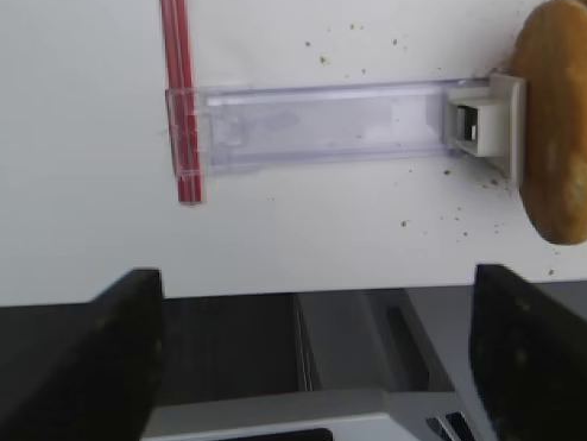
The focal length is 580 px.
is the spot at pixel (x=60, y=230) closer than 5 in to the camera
No
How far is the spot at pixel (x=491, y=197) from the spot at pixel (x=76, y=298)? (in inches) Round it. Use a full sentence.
The distance separating the spot at pixel (x=491, y=197) and the spot at pixel (x=76, y=298) is roughly 8 in.
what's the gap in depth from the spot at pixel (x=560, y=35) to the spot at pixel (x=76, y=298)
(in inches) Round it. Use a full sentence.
Compared with the spot at pixel (x=560, y=35), the spot at pixel (x=76, y=298) is farther from the lens by 4 in.
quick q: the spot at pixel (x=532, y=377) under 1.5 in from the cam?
No
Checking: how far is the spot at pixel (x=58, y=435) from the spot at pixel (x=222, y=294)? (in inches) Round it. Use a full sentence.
The distance of the spot at pixel (x=58, y=435) from the spot at pixel (x=222, y=294) is about 8 in.
